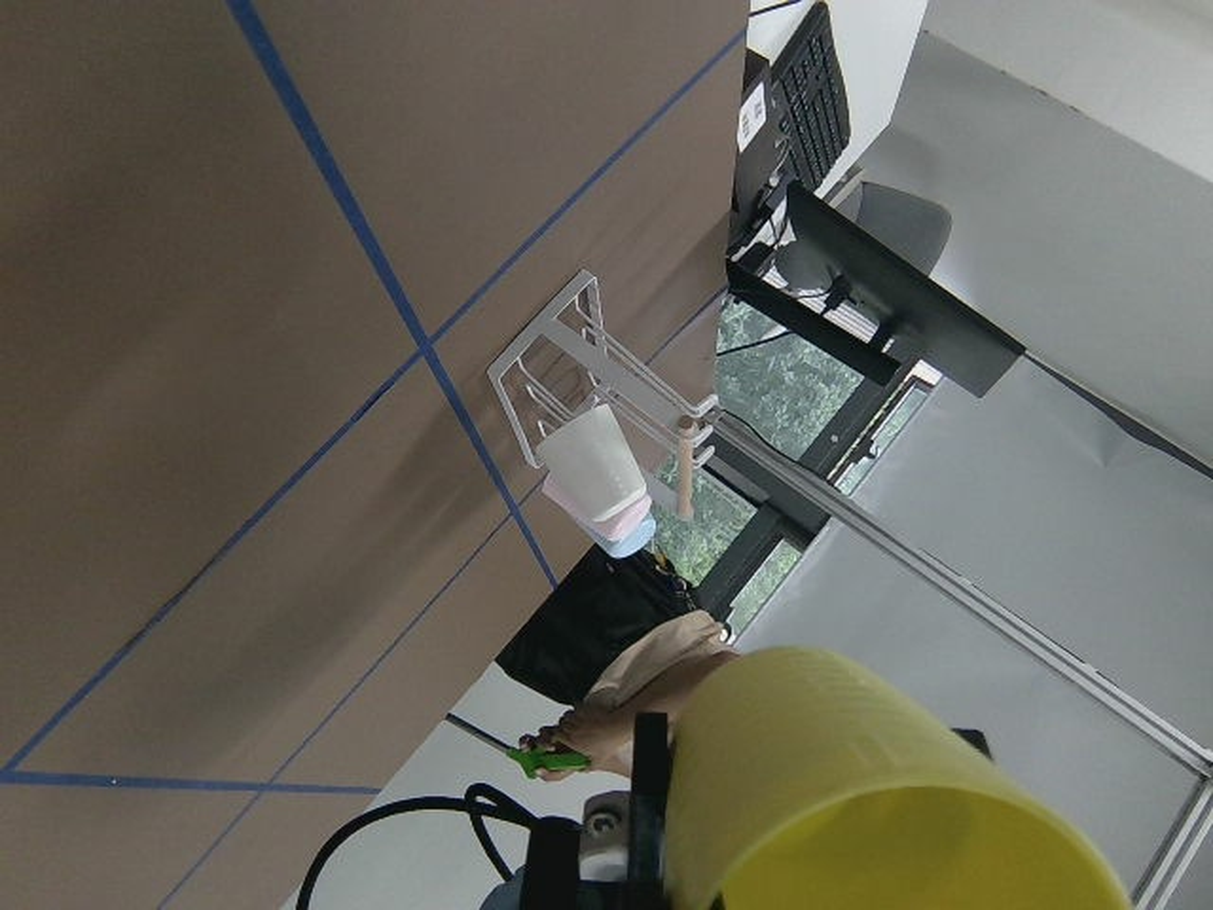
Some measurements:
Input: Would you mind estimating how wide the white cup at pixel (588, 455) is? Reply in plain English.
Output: Width-wise, the white cup at pixel (588, 455) comes in at 7.0 cm.
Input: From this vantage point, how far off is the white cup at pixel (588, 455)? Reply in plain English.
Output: Looking through the camera, the white cup at pixel (588, 455) is about 73.3 cm away.
